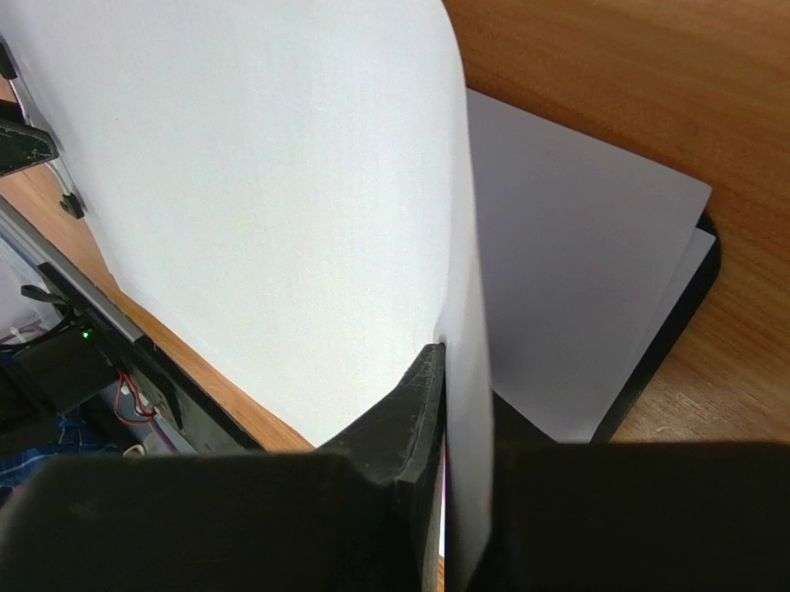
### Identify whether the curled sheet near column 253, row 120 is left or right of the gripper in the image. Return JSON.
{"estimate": "left"}

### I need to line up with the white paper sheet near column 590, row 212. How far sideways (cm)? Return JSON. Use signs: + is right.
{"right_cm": 2.7}

